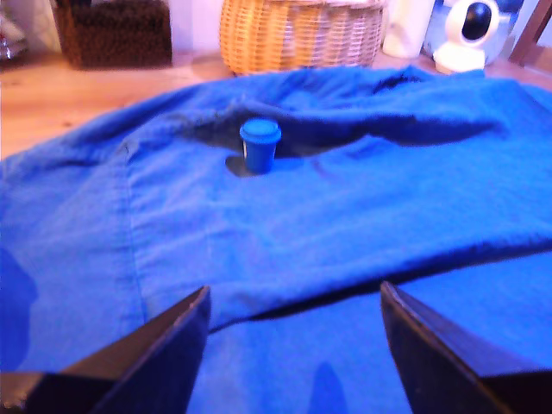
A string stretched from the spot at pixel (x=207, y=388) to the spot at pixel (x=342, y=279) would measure 9.9 cm.
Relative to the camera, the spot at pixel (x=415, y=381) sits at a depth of 10.0 cm.
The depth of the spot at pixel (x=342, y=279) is 23.7 cm.
